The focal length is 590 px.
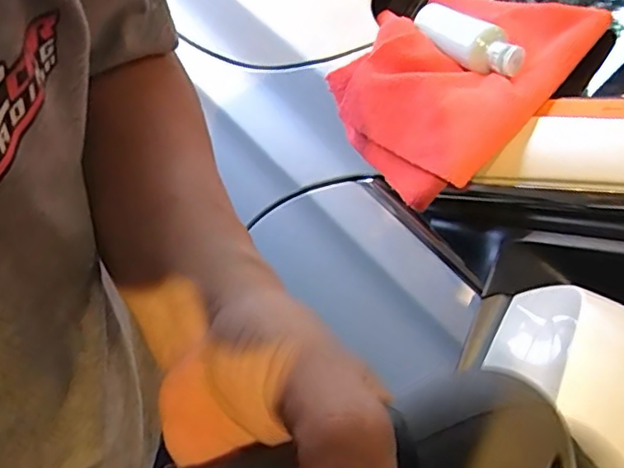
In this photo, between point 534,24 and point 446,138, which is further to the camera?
point 534,24

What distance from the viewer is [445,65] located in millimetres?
486

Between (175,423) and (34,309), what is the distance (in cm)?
7.8

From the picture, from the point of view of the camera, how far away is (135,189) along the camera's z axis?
297mm

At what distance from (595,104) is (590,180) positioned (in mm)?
55

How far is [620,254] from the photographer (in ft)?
1.275

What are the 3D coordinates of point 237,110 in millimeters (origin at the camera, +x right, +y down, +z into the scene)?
(-77, -129, 621)

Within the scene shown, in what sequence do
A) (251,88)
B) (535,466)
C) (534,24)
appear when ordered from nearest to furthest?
(535,466) < (534,24) < (251,88)

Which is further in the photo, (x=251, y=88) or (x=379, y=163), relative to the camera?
(x=251, y=88)

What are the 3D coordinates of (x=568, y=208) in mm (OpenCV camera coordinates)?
(179, -18, 411)

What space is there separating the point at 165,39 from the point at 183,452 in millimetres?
230

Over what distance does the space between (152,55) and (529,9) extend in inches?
12.56

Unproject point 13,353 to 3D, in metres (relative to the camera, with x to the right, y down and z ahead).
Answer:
(-0.124, 0.049, 0.247)

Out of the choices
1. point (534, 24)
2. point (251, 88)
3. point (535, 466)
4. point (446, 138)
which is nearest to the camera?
point (535, 466)

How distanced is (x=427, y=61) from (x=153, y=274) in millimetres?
314

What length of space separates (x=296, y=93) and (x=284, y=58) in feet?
0.134

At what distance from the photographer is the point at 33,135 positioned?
227 millimetres

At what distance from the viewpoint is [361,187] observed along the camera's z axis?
54.2 cm

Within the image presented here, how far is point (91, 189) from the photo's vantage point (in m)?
0.302

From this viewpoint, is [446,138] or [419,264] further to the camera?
[419,264]

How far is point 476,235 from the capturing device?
0.476m

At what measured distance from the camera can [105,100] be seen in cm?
31.6

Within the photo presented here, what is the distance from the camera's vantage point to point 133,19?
0.320 metres
